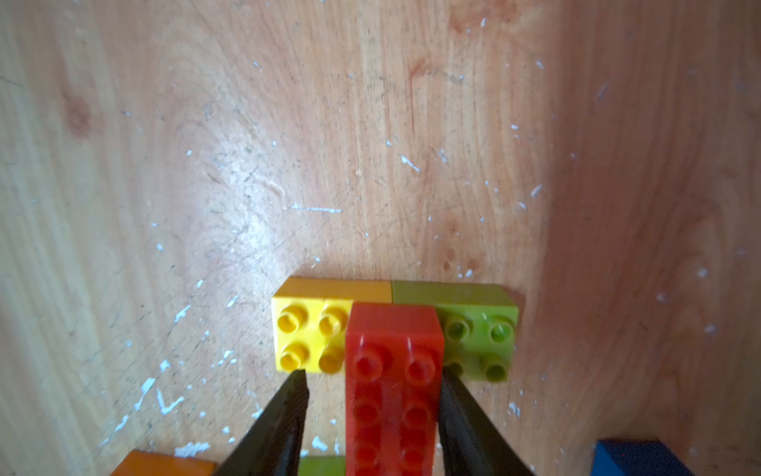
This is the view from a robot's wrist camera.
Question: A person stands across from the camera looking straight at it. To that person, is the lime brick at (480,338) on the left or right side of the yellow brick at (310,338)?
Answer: Left

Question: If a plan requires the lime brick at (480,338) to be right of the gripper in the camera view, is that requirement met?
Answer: Yes

